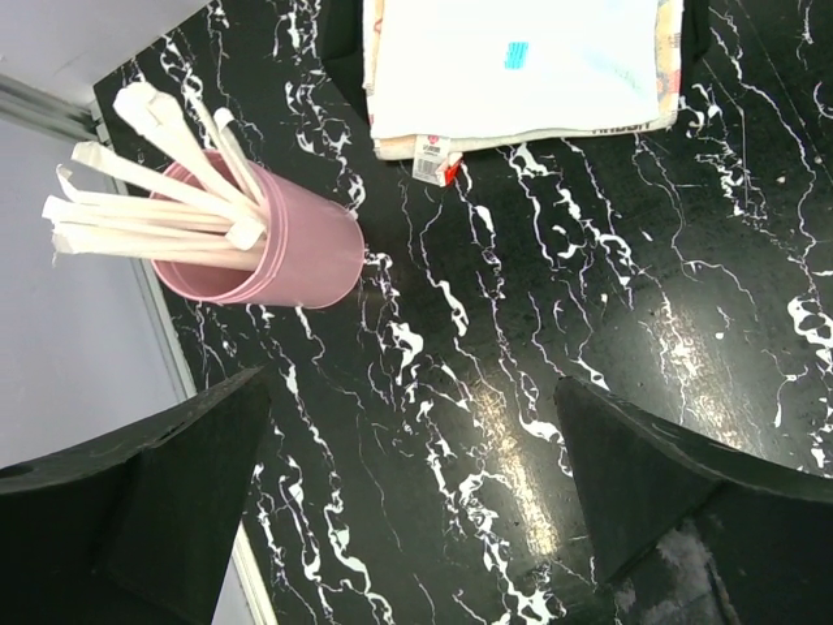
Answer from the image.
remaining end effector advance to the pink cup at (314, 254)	20.8 centimeters
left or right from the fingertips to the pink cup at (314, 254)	left
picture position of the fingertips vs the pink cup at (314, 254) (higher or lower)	lower
